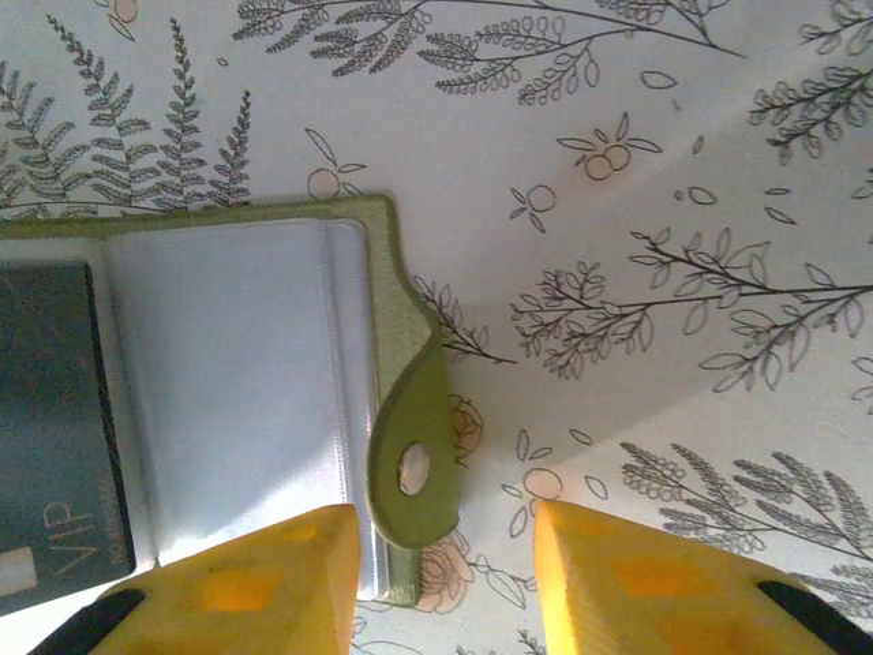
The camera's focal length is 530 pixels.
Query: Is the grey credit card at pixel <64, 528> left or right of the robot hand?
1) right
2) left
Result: 2
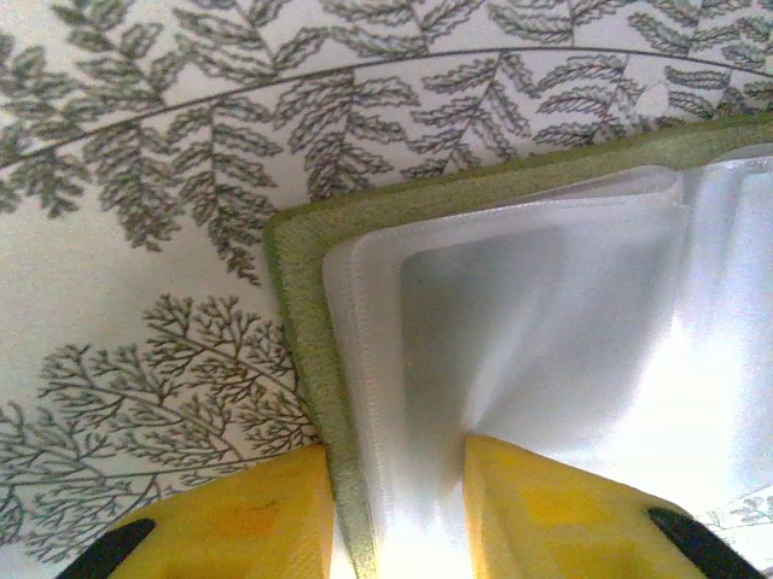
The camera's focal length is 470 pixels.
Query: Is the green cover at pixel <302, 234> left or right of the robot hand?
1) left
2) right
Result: 1
